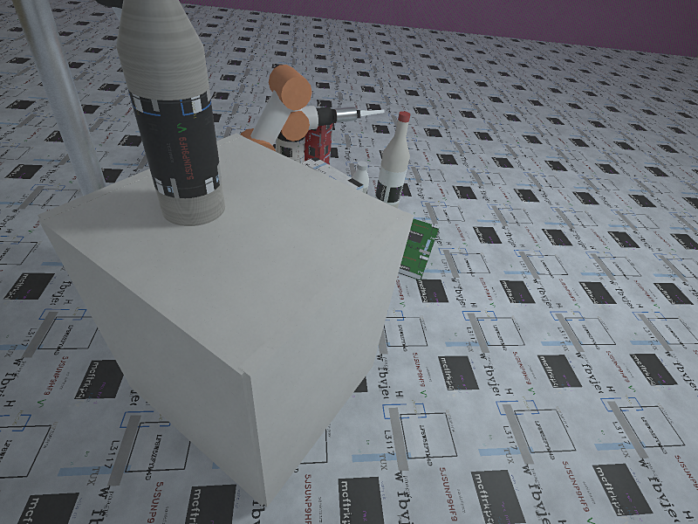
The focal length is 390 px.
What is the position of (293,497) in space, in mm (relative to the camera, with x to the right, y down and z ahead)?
(-87, 369, 606)

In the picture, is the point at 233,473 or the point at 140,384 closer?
the point at 233,473

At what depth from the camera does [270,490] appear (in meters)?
0.559

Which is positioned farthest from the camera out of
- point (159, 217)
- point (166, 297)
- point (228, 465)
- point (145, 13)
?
point (228, 465)

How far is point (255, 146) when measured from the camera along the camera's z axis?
0.623 m

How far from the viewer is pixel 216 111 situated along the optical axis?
1582 mm

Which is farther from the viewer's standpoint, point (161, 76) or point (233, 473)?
point (233, 473)

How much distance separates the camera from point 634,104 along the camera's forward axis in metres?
2.246

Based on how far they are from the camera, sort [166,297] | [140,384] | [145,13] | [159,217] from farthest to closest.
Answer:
[140,384] > [159,217] > [166,297] > [145,13]

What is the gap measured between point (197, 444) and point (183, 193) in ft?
1.403

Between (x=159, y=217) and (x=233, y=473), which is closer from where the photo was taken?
(x=159, y=217)

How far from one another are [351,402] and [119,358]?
40.2 cm

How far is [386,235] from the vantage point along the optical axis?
49.1cm

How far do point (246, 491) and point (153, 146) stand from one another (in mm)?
518

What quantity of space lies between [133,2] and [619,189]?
166.0 centimetres

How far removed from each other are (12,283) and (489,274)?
44.43 inches

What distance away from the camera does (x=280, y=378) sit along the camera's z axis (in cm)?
39.1

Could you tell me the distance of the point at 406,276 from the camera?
3.265 ft

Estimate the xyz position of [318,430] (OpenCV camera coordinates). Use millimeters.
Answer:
(-51, 284, 649)

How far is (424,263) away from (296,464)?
580mm

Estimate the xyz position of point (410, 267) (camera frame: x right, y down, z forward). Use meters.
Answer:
(0.158, 0.015, 0.994)

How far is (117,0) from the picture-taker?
0.686 m

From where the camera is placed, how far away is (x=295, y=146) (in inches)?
45.03
